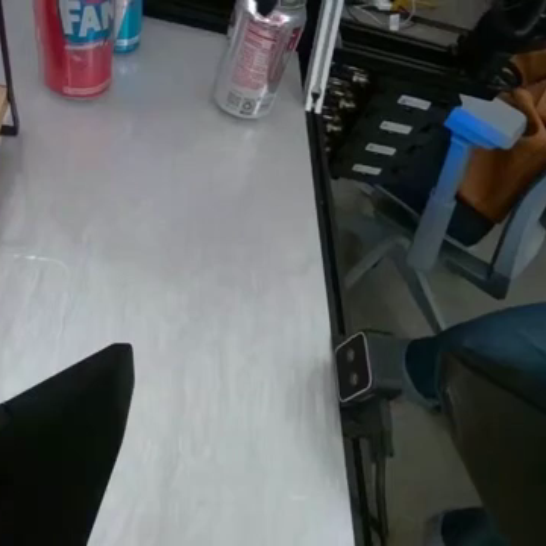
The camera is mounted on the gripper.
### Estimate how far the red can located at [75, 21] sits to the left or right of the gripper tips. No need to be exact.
141 mm to the left

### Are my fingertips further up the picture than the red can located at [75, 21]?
No

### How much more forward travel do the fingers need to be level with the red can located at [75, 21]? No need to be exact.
Roughly 342 mm

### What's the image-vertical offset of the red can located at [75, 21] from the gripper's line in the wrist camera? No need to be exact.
116 mm up

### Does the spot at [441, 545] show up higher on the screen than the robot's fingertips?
No

